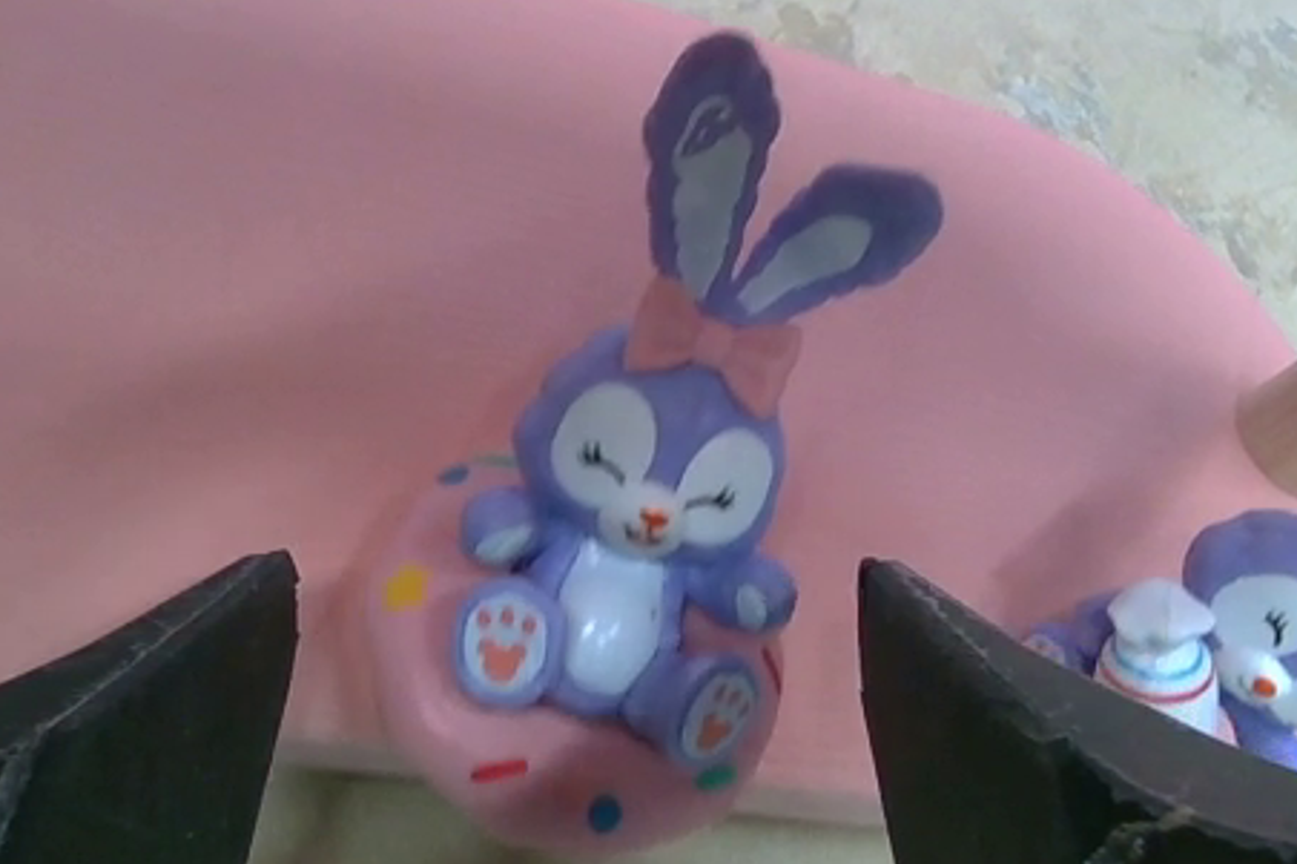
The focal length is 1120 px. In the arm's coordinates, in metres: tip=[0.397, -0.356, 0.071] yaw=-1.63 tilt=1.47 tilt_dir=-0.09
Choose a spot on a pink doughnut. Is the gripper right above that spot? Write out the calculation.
Pink doughnut: at (526, 762)
Where the gripper would land: (573, 587)
Offset right in the image ≈ -0.004 m
Offset up in the image ≈ -0.021 m
Image right, in the arm's axes = (cos(yaw), sin(yaw)) = (cos(-1.63), sin(-1.63)) = (-0.059, -0.998)
Image up, in the arm's axes = (-sin(yaw), cos(yaw)) = (0.998, -0.059)
Move = offset right * image right + offset up * image up = -0.004 * (-0.059, -0.998) + (-0.021) * (0.998, -0.059) = (-0.021, 0.005) m
Goal = tip + move = (0.397, -0.356) + (-0.021, 0.005) = (0.376, -0.351) m
Length of the move = sqrt((-0.021)^2 + 0.005^2) = 0.022 m
Lined up (within 0.02 m)? 0.022 >= 0.02, so no
